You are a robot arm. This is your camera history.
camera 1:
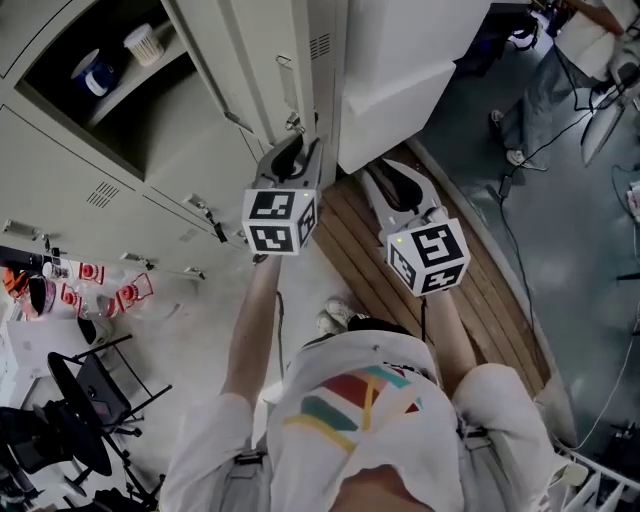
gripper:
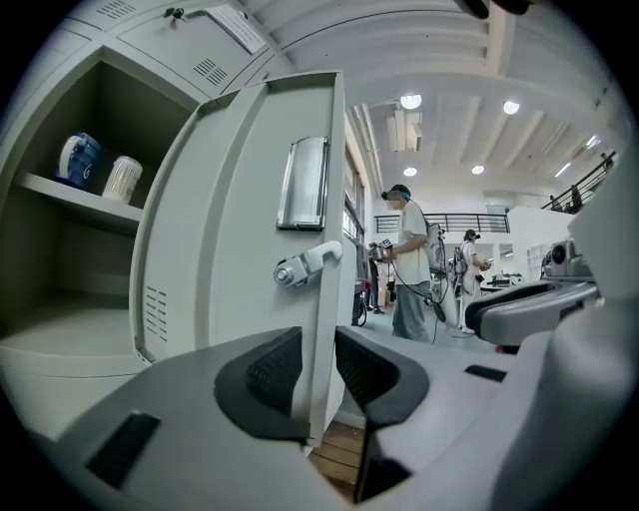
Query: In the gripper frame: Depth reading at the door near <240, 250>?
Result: 0.136 m
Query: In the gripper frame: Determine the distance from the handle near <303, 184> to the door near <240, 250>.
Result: 0.086 m
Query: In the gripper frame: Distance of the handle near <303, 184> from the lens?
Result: 0.125 m
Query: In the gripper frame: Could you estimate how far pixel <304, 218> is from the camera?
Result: 0.121 m
